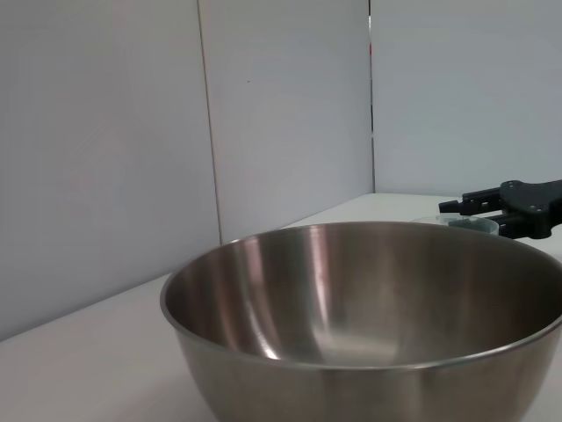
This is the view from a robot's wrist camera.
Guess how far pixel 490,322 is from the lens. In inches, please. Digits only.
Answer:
13.0
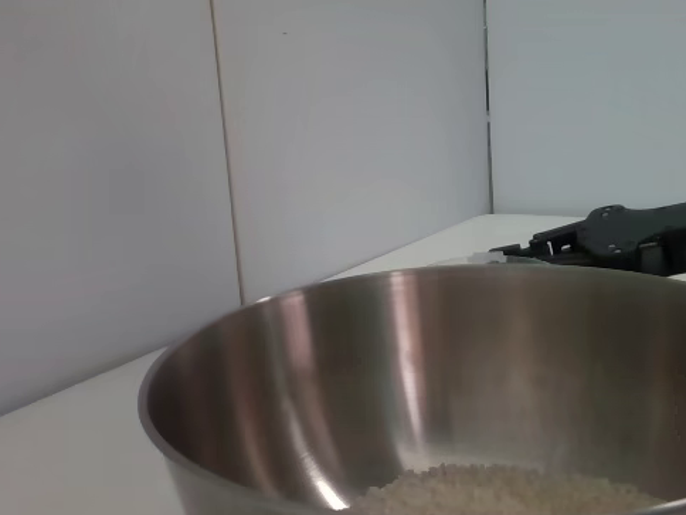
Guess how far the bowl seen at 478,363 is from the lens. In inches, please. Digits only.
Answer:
15.2
